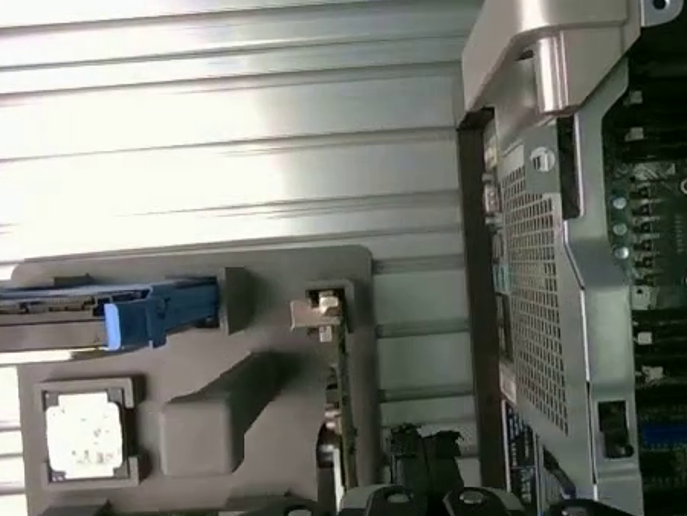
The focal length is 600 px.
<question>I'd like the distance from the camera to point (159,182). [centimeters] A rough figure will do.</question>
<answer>roughly 38 cm</answer>
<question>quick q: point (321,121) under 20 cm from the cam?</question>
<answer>no</answer>
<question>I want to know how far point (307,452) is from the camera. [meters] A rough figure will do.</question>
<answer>roughly 0.37 m</answer>
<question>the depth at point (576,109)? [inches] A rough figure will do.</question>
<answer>roughly 8 in</answer>
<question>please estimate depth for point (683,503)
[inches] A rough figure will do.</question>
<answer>roughly 13 in</answer>
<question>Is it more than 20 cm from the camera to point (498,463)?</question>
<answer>yes</answer>
